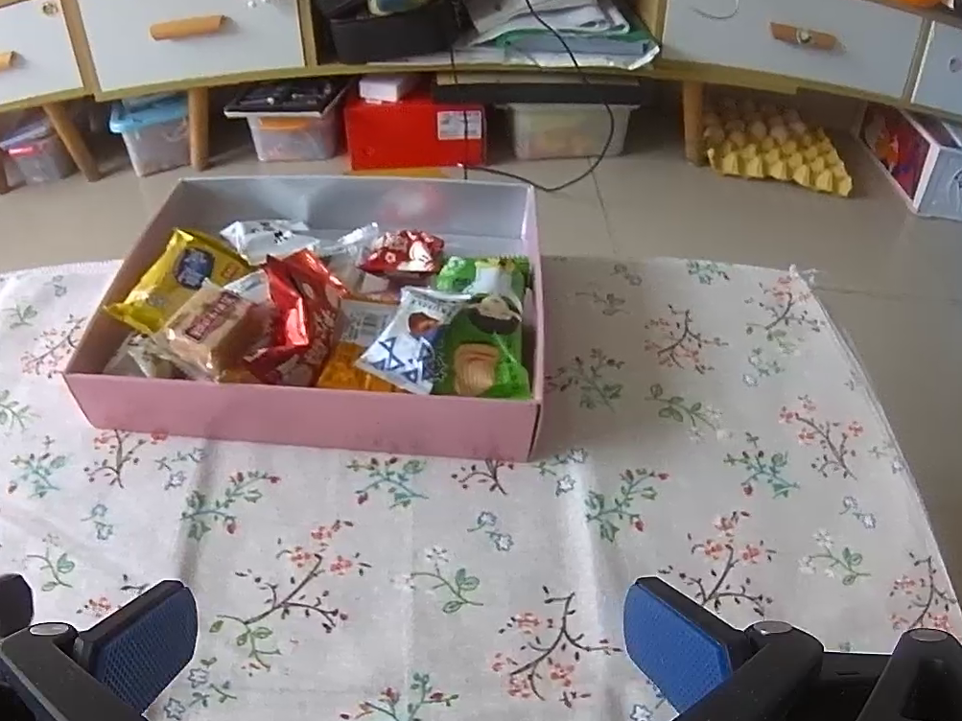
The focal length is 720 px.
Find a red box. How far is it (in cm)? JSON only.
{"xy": [418, 131], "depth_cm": 108.7}
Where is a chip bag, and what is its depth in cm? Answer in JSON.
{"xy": [195, 257], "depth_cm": 39.8}
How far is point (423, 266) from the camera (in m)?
0.417
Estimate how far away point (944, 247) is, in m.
0.994
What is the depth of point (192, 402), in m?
0.355
